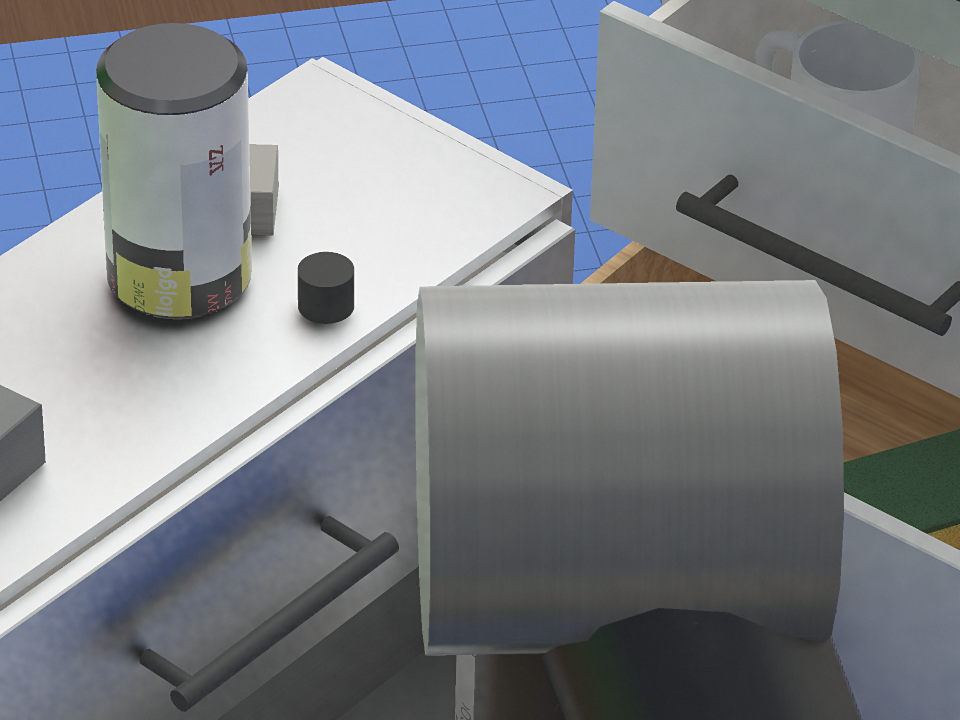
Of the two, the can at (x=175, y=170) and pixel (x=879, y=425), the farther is pixel (x=879, y=425).
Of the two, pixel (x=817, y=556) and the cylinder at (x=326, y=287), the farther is the cylinder at (x=326, y=287).
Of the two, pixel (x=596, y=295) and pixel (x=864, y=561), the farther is pixel (x=864, y=561).
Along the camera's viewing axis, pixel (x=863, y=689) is 2.02 meters out.
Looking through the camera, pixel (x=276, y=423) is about 1.76 meters away.
